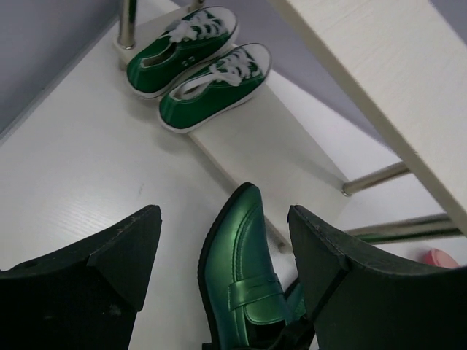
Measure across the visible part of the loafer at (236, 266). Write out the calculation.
Real size: about 9.9 cm
Opposite edges: (198, 269), (271, 264)
Apparent size = sqrt((271 - 198)^2 + (269 - 264)^2) = 73 px
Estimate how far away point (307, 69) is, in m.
0.658
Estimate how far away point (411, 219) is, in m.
0.308
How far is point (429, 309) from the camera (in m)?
0.049
